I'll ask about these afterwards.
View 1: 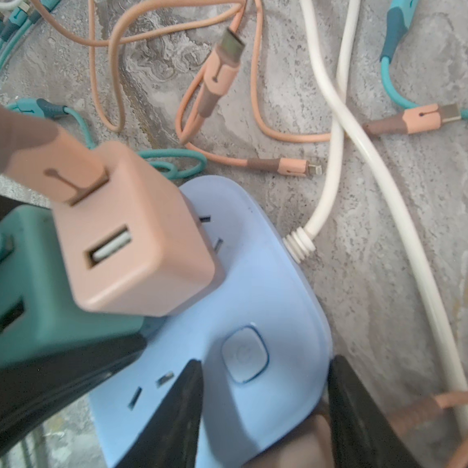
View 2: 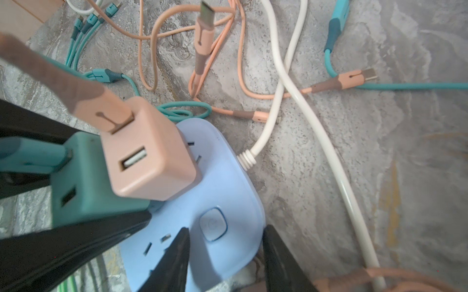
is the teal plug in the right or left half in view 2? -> Right
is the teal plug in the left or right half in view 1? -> Left
